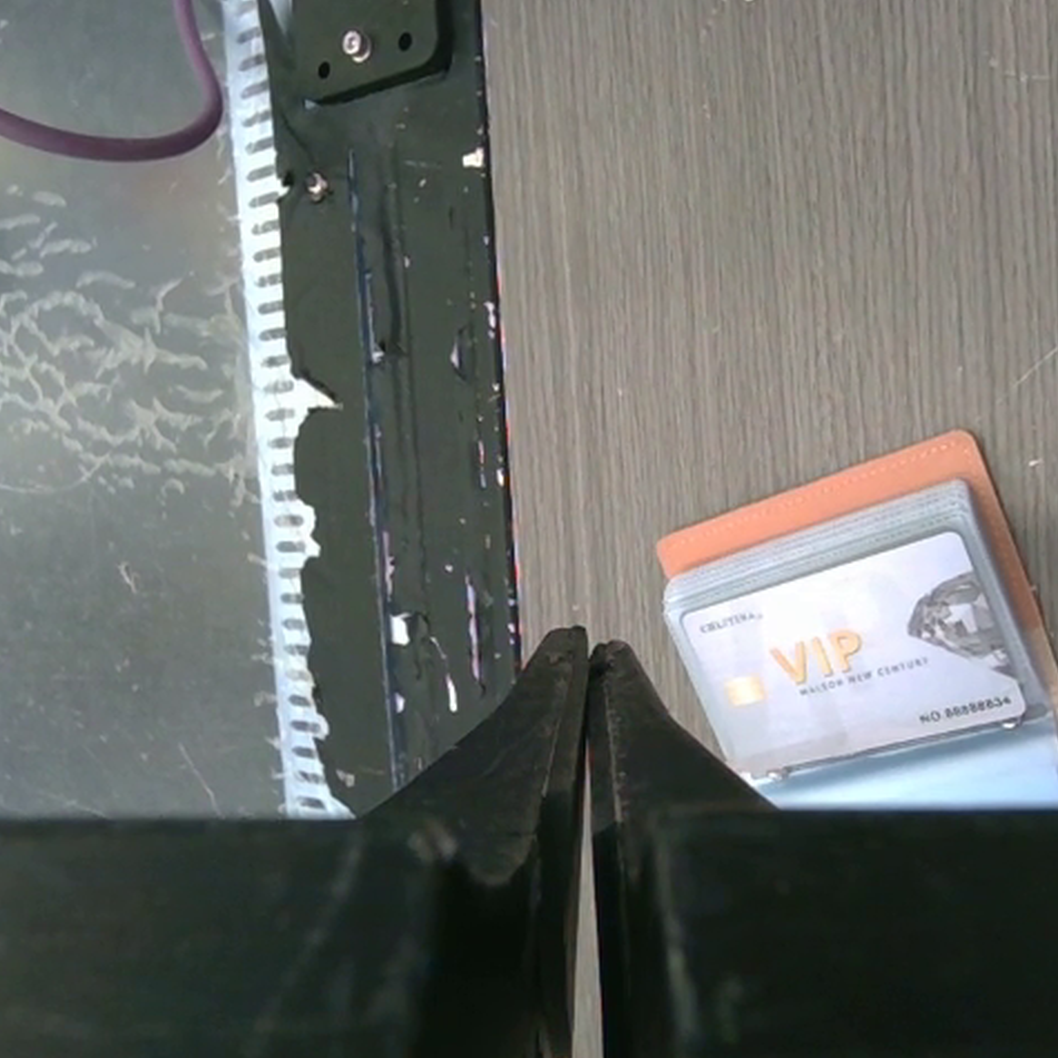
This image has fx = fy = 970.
Edge to edge, how wide is the white credit card, in cm?
5.3
Check the length of the white credit card. Report lengths in cm.
9.0
